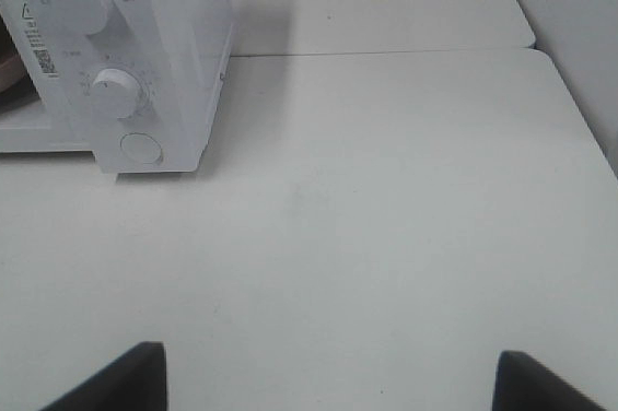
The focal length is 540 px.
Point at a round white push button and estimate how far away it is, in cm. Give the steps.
Position in the image: (137, 147)
Edge pixels: (121, 148), (161, 148)
Size in pixels = 161 - 121 = 40 px
Actual size ≈ 3.6 cm
Depth = focal length × actual size / size in pixels = 540 × 3.6 / 40 = 48.6 cm
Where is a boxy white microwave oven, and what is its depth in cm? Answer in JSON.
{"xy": [115, 79], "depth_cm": 44.0}
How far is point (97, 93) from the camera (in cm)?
44.5
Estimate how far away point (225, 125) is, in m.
0.598
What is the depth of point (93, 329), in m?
0.425
